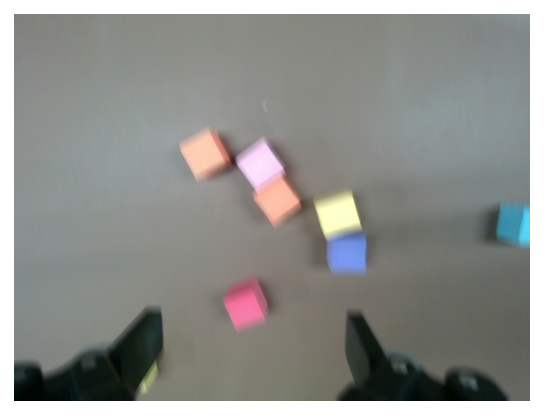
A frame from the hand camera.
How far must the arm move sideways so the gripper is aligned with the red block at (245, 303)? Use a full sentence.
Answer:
The lateral shift required before the jaws line up with the red block at (245, 303) is 0.042 m left.
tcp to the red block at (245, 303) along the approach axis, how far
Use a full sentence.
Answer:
Depth-wise, along the approach, the red block at (245, 303) lies in front of the fingers by 0.391 m.
